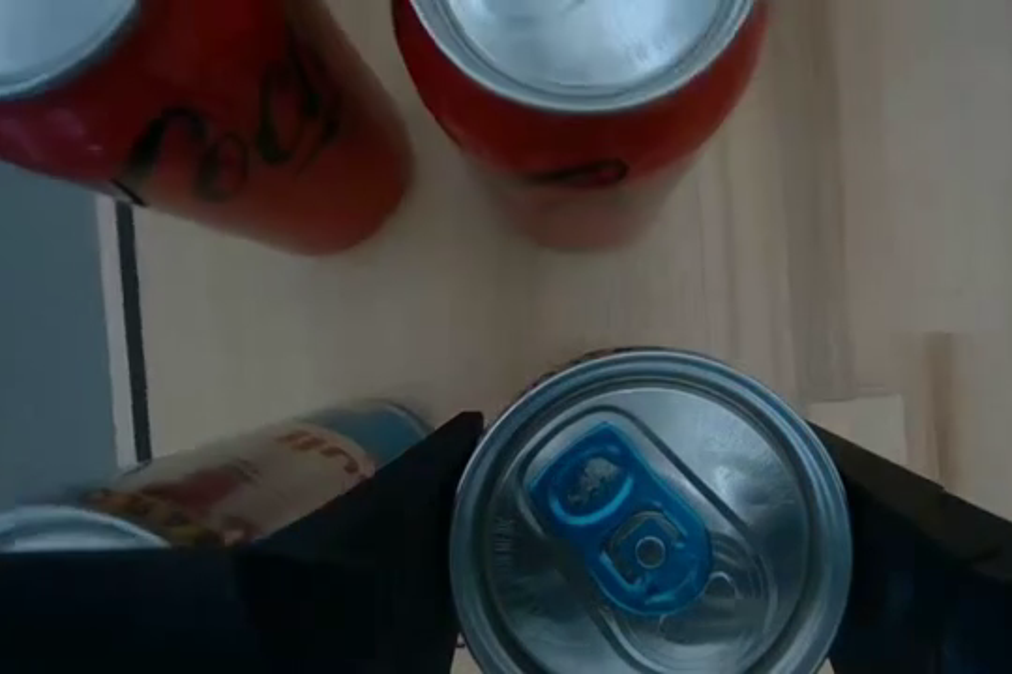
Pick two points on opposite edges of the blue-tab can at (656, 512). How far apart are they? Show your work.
Actual size ≈ 4.9 cm
Edge pixels: (456, 512), (846, 512)
Size in pixels = 846 − 456 = 390 px
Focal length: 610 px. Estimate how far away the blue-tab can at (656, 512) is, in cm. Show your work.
Depth = focal length × actual size / size in pixels = 610 × 4.9 / 390 = 7.7 cm
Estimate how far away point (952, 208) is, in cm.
25.8
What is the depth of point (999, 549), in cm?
6.2
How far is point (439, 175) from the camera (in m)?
0.207
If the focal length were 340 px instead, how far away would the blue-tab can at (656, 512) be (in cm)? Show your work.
Depth = focal length × actual size / size in pixels = 340 × 4.9 / 390 = 4.3 cm
